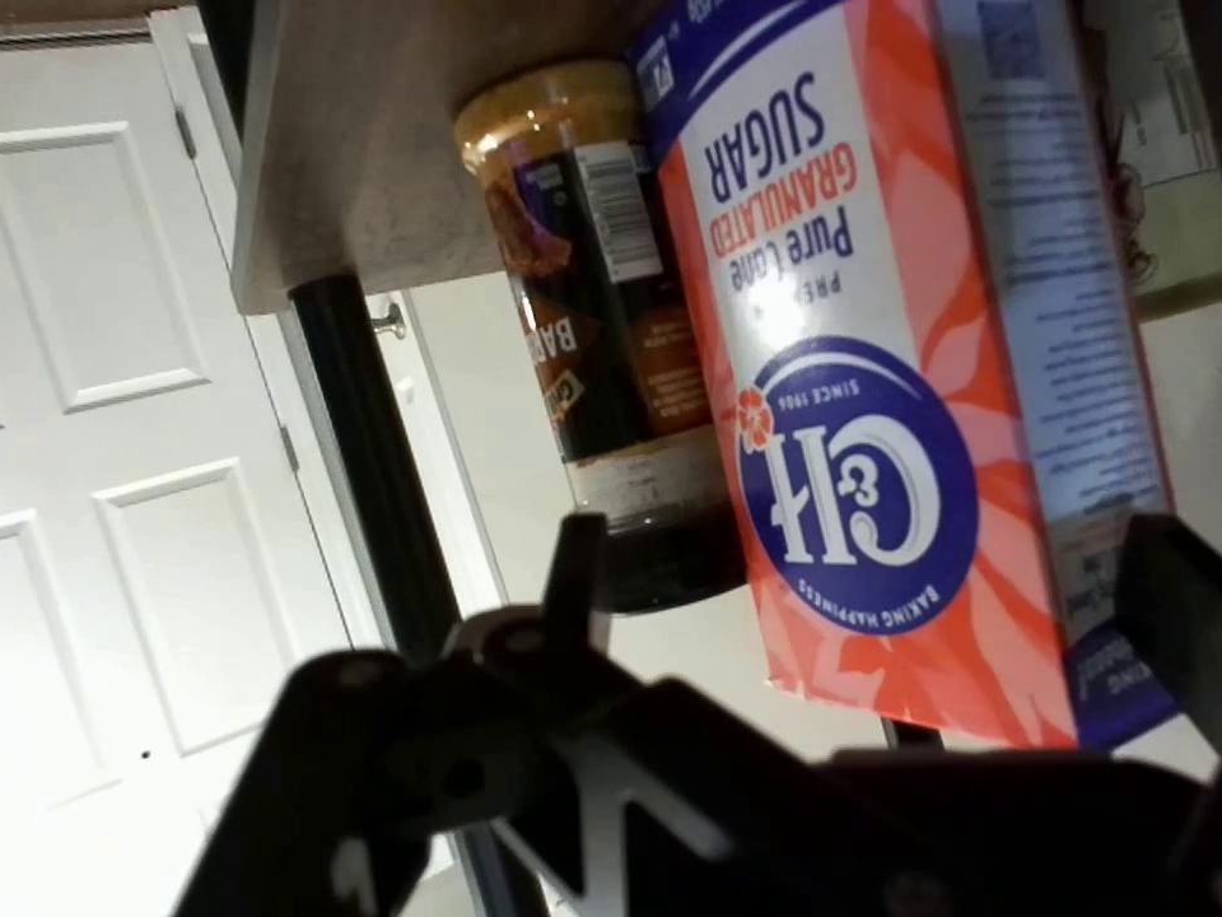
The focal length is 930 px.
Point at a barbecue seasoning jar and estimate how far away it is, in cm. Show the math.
Pixel: (606, 343)
Edge pixels: (533, 69), (682, 604)
Span in the image = sqrt((682 - 533)^2 + (604 - 69)^2) = 555 px
Actual span ≈ 13.8 cm
Depth = focal length * actual span / span in the image = 930 * 13.8 / 555 = 23.1 cm
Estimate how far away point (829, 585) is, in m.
0.202
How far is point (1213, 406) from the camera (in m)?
0.462
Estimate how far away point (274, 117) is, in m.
0.214
